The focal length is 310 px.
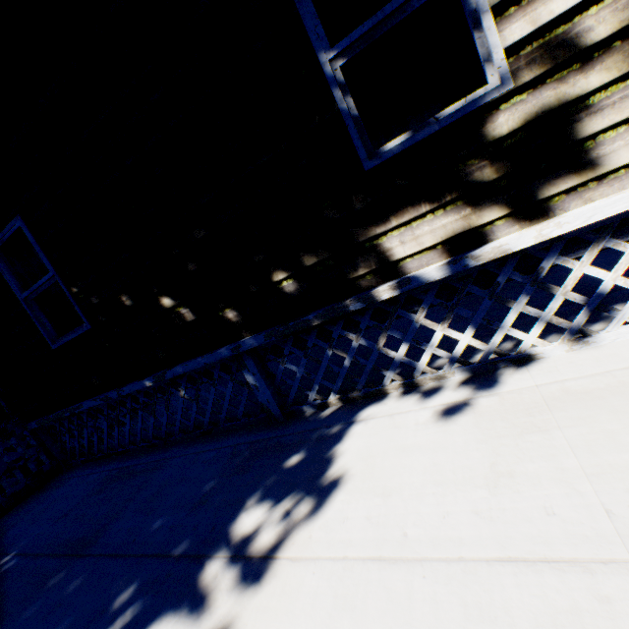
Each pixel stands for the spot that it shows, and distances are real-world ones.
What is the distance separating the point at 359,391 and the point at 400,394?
43cm

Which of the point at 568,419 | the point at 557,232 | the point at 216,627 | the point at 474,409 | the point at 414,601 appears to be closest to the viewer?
the point at 414,601

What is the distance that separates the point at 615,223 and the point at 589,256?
0.80ft

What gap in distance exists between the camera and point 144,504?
3.30 metres

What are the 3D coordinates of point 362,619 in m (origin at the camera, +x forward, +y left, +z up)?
(1.44, -0.22, -1.40)

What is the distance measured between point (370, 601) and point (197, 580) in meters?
1.26

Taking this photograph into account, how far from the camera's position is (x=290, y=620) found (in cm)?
158

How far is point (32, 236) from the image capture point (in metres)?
3.92

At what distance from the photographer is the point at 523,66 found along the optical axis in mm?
1966

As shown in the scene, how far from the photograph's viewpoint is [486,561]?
1.43 metres

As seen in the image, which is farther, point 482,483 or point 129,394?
point 129,394

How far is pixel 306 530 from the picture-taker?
6.74 feet

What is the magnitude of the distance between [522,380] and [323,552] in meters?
1.88

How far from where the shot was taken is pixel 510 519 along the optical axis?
1.55 m

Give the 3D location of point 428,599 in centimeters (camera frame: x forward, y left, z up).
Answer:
(140, -51, -127)

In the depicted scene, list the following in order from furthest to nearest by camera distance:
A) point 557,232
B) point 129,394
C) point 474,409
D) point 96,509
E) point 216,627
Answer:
point 129,394 > point 96,509 > point 474,409 > point 557,232 > point 216,627

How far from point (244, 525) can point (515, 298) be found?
378 cm

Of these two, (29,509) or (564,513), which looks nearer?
(564,513)

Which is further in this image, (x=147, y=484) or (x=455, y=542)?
(x=147, y=484)

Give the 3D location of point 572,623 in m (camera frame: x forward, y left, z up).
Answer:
(1.14, -0.93, -1.12)

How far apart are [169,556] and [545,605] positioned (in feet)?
8.01

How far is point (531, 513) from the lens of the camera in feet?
5.04

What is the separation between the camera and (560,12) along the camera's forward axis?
6.02 ft
